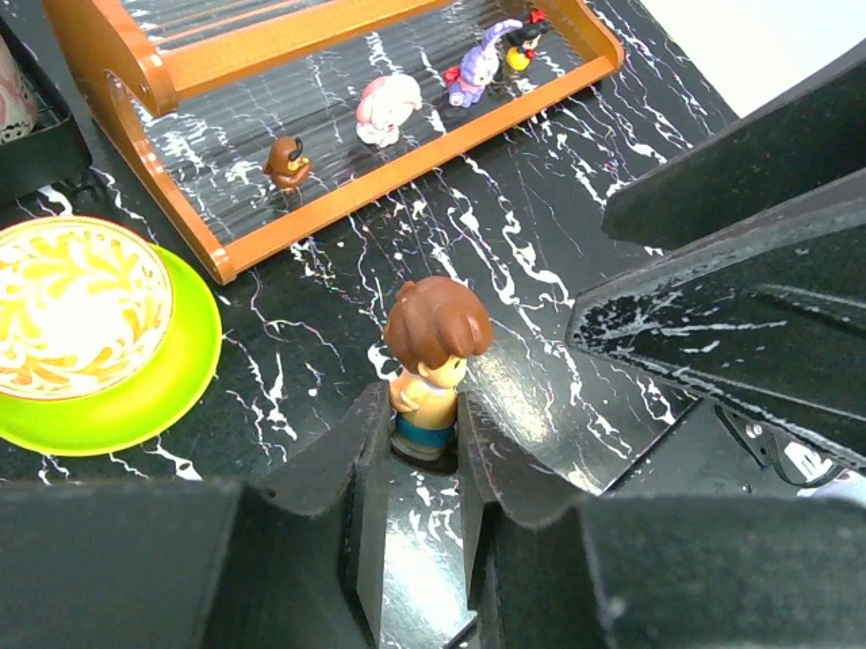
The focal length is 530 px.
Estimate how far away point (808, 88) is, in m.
0.125
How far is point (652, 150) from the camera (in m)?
0.585
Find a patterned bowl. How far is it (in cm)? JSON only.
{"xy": [85, 290], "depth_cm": 34.5}
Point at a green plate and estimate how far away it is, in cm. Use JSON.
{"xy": [112, 419], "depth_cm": 33.4}
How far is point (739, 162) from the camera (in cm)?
13.7
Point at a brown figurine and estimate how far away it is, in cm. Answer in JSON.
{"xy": [287, 169], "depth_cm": 38.1}
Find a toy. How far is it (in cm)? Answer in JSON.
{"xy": [393, 98], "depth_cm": 40.6}
